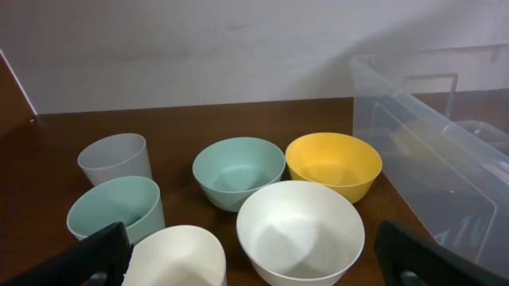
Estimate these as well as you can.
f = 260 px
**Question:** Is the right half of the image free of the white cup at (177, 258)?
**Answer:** Yes

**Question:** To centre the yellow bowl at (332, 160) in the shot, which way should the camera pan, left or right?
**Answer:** Right

